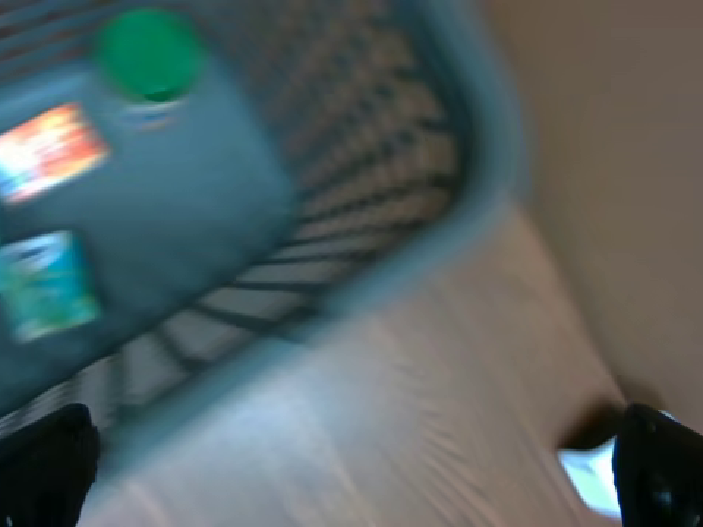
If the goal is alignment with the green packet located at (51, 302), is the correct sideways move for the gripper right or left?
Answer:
Left.
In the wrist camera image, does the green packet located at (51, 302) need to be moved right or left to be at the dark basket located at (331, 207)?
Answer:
Right.
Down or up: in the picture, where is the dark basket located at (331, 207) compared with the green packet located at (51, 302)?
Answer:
Up.
